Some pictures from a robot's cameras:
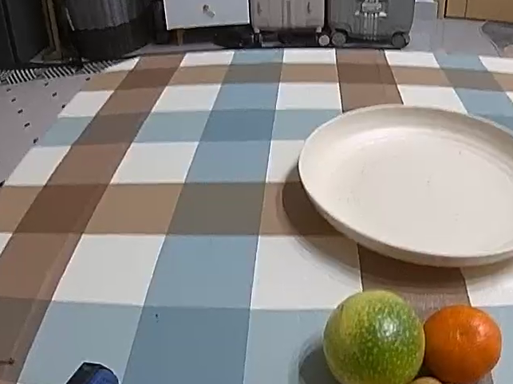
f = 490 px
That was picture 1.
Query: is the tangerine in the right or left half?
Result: Right
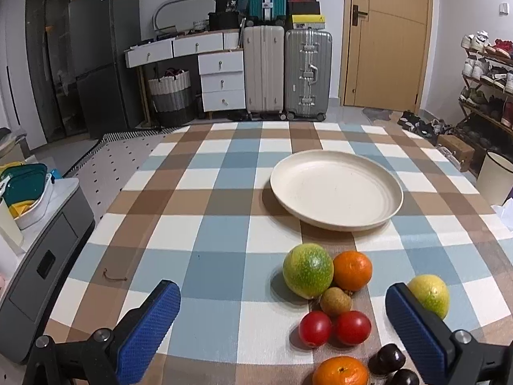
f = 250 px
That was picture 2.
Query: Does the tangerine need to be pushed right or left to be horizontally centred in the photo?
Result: Left
